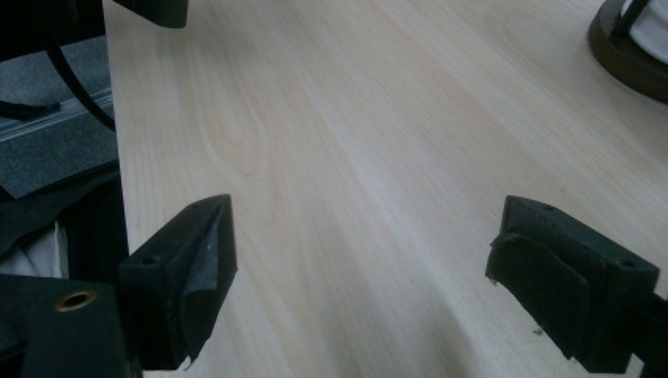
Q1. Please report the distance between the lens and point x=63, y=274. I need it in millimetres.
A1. about 240mm

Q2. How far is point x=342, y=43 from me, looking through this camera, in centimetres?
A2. about 22.5cm

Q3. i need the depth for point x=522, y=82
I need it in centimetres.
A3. about 19.2cm

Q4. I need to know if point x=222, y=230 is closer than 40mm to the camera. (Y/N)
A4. N

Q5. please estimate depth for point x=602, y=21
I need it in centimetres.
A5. about 19.8cm

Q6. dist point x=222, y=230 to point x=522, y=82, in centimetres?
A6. about 18.5cm

